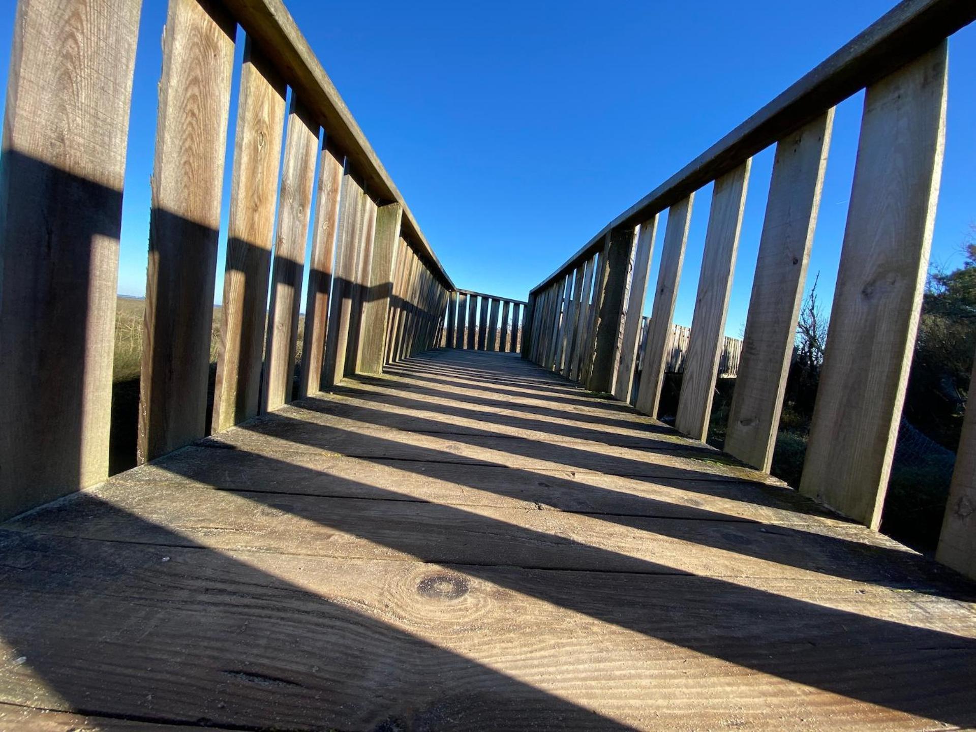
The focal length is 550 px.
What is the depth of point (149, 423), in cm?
104.6
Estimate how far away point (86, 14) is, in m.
0.85
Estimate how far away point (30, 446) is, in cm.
83.2
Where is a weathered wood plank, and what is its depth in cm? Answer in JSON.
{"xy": [878, 288], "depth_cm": 103.8}
